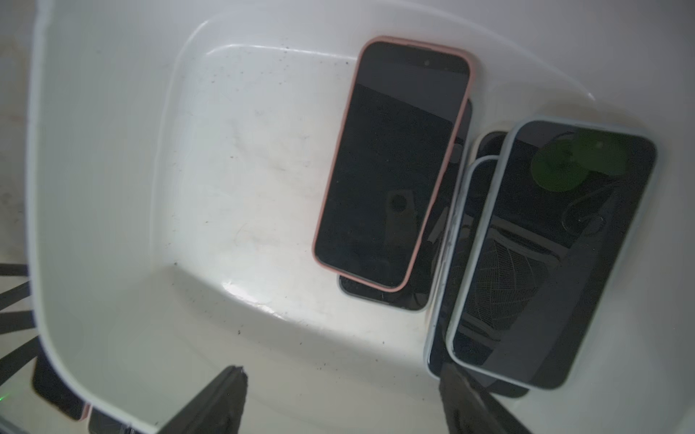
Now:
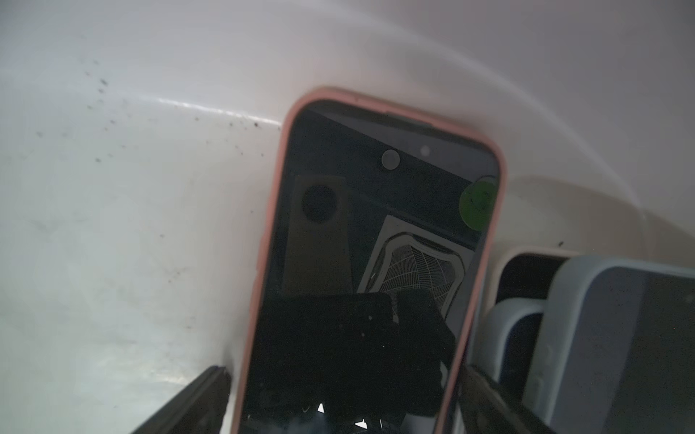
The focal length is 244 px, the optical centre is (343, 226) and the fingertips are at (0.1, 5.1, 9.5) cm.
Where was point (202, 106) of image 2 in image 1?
[325, 52]
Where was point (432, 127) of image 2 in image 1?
[431, 50]
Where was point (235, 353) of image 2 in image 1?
[325, 177]
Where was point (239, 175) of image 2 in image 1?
[336, 89]
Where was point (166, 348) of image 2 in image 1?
[296, 175]
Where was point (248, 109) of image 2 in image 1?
[344, 54]
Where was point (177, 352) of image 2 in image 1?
[300, 178]
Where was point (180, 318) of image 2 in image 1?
[303, 161]
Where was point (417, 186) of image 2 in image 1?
[425, 85]
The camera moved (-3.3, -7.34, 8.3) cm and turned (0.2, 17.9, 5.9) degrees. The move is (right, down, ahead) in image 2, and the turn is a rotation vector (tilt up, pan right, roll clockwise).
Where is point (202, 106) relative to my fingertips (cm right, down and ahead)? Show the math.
Same point in image 1: (325, 52)
Lens distortion: small, but non-square pixels can throw off triangulation
Depth by eye ≈ 7.7 cm
Right of the camera ≈ -4.4 cm
Down from the camera ≈ -3.6 cm
Offset = (right, down, depth) - fingertips = (-4.4, -3.6, 7.7) - (0.1, 5.1, 9.5) = (-4.5, -8.7, -1.8) cm
Would the fingertips close on that exact spot? no
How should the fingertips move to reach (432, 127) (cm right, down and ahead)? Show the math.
Same point in image 1: (431, 50)
Lens distortion: small
Without the rotation = (431, 50) rotated by (-0.2, -17.9, -5.9) degrees = (334, 56)
Parallax in x = 334 - 432 = -98 px
Pixels from centre = 334 - 343 = -9 px
Depth = (focal length · move right - pixels from centre · move ahead) / parallax = (244 · (-3.3) - (-9) · 8.3) / (-98) = (-805.2 - (-74.7)) / (-98) = -730.5 / (-98) = 7.5 cm
Right of the camera ≈ 2.7 cm
Down from the camera ≈ -2.8 cm
Offset = (right, down, depth) - fingertips = (2.7, -2.8, 7.5) - (0.1, 5.1, 9.5) = (2.6, -7.9, -2.0) cm
Would the fingertips close on that exact spot? no
